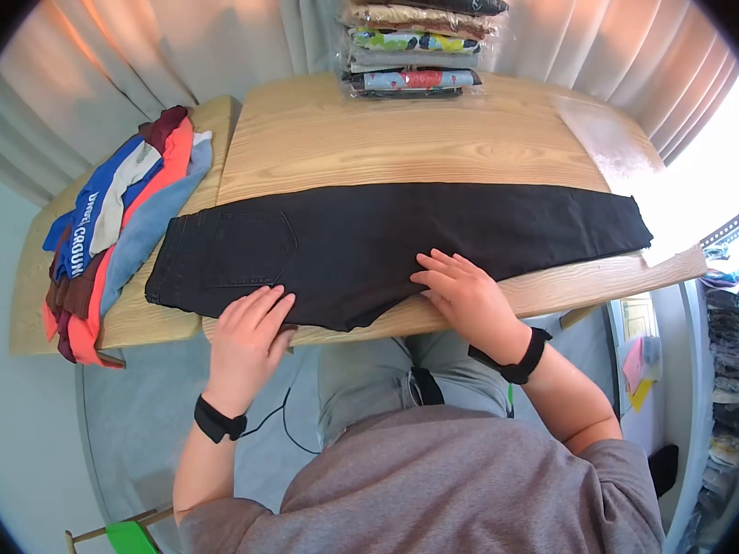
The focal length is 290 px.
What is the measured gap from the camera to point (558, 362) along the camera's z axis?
10.18 inches

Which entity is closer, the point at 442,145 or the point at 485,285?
the point at 485,285

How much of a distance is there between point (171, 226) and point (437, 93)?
0.530 metres

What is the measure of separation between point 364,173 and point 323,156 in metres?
0.079

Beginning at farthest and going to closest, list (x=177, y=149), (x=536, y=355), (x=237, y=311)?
(x=177, y=149) → (x=237, y=311) → (x=536, y=355)

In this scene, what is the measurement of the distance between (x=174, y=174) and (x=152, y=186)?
53 millimetres

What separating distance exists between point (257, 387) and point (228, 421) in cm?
5.3

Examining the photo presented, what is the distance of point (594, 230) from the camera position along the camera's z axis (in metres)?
0.358

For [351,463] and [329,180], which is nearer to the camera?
[351,463]

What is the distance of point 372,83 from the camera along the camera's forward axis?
42.4 cm

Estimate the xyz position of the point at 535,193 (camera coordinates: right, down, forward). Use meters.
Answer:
(0.257, -0.132, 0.374)

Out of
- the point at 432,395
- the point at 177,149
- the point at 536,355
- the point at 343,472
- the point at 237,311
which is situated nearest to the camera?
the point at 343,472

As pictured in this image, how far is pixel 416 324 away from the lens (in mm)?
335

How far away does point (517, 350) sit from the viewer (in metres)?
0.257

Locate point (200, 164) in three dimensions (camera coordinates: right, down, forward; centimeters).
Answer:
(-31.2, -21.2, 43.0)

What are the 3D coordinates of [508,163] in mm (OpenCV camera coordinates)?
(232, -191, 407)

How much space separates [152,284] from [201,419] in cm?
20.3

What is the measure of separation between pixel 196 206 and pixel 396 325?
379 mm

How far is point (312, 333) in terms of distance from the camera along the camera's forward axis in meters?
0.334

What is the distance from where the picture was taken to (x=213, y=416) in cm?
24.4

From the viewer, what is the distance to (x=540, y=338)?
0.870ft

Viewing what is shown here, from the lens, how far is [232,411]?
256 mm
